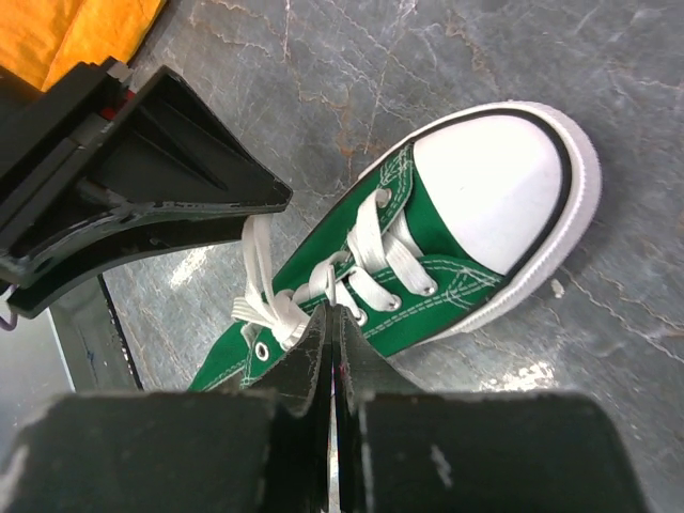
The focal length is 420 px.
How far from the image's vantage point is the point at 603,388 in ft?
0.59

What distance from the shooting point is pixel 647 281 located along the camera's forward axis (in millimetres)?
168

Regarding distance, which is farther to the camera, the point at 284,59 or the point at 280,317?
the point at 284,59

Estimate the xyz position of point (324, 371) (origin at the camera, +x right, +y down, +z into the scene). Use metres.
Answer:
(-0.003, 0.024, 0.089)

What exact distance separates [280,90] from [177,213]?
0.14m

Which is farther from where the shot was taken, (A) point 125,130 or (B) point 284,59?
(B) point 284,59

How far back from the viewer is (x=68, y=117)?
15.3 centimetres

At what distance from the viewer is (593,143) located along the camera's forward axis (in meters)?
0.18

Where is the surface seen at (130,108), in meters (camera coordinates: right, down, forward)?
(-0.080, -0.057, 0.158)

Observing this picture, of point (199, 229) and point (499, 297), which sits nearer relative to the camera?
point (499, 297)

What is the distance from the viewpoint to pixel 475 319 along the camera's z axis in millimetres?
183

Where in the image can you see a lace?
(331, 282)

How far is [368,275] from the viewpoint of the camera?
177 millimetres

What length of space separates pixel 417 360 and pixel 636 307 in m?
0.10

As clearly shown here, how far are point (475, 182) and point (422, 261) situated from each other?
0.04m

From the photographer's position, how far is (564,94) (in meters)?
0.18

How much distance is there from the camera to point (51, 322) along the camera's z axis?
485mm

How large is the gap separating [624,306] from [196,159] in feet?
0.63
